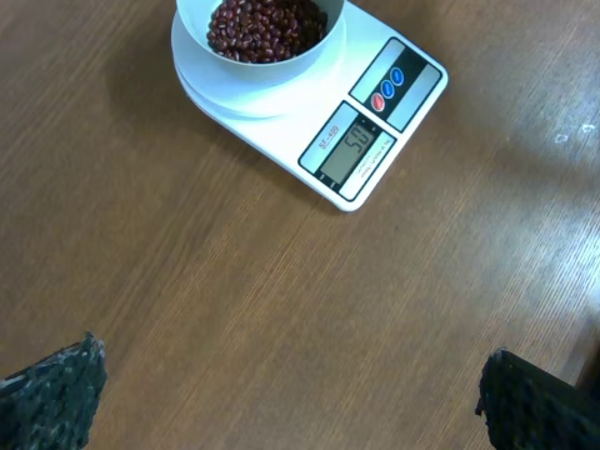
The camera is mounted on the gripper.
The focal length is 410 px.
Q1. How far from the surface at 536,60 is the surface at 115,326 (inches)? A rough figure will do.
A1. 17

Q2. How far is it from the surface at 498,425 over to the surface at 574,174 (inches)? A rough figure will do.
A2. 13

Q3. Could you work out the distance between the surface at 496,50 and the surface at 484,229 (inches)? A rough figure will do.
A3. 7

Q4. Can you see whether the surface at 496,50 or the surface at 498,425 is farther from the camera?
A4. surface at 496,50

